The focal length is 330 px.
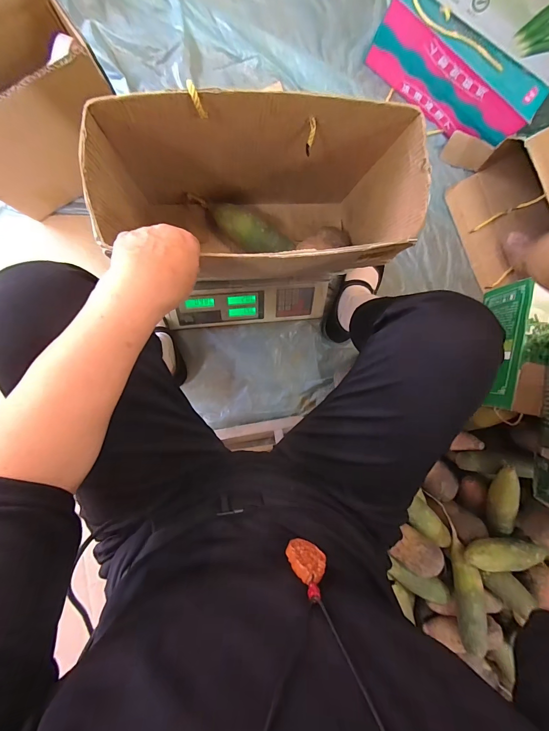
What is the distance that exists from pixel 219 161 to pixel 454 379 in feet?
1.376

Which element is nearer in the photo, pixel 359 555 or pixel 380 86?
pixel 359 555

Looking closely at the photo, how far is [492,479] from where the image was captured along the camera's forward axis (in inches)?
27.84

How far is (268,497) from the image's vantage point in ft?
1.168

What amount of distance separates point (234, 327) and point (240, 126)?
0.389 m

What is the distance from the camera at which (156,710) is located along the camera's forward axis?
0.533ft

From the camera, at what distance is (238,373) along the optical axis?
28.90 inches

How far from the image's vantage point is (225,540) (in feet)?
0.983

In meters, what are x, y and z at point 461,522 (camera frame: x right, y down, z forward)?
(0.426, 0.358, 0.742)

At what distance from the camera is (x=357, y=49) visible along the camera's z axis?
2.319 feet

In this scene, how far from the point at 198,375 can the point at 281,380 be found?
0.614ft

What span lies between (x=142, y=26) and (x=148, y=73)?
0.082m

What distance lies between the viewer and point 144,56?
2.162 ft

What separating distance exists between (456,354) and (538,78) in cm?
67.8

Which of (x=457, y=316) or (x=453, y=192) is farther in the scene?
(x=453, y=192)

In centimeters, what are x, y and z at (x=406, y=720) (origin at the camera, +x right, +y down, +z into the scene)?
(7.1, 19.2, 17.6)

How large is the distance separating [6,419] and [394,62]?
91.7 centimetres

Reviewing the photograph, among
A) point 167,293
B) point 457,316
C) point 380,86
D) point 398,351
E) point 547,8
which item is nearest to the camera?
point 167,293

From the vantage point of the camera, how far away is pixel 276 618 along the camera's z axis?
219mm

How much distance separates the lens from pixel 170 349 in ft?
2.001

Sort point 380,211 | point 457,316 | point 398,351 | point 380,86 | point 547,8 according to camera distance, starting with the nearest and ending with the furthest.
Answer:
point 457,316 < point 398,351 < point 380,211 < point 547,8 < point 380,86

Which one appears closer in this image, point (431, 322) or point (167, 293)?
point (167, 293)

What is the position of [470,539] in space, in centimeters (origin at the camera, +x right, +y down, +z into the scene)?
(43.2, 38.5, 72.0)
